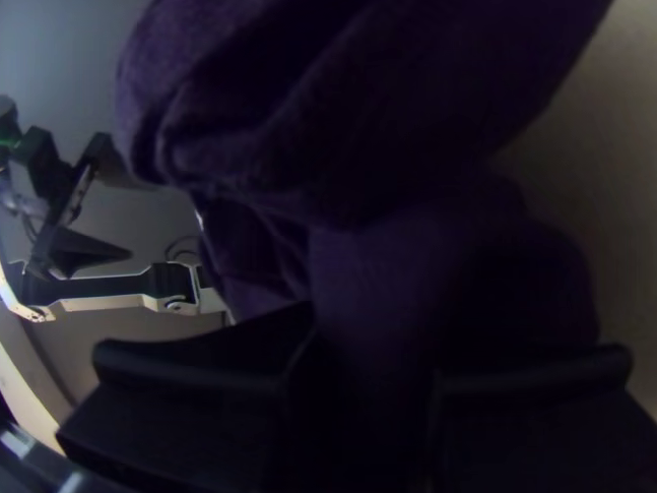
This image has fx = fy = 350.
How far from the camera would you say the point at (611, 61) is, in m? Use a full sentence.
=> The camera sees the point at (611, 61) at a depth of 0.056 m.
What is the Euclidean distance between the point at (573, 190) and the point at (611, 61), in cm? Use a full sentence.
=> The direct distance between the point at (573, 190) and the point at (611, 61) works out to 3.7 cm.
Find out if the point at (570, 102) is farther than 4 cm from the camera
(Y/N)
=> Y
